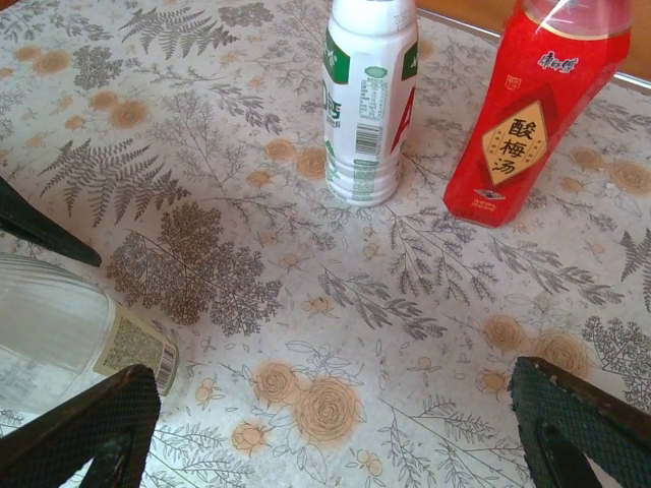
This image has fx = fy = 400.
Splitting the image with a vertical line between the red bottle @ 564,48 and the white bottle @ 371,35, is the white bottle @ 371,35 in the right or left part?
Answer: left
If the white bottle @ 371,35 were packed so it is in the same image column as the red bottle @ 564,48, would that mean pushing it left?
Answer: no
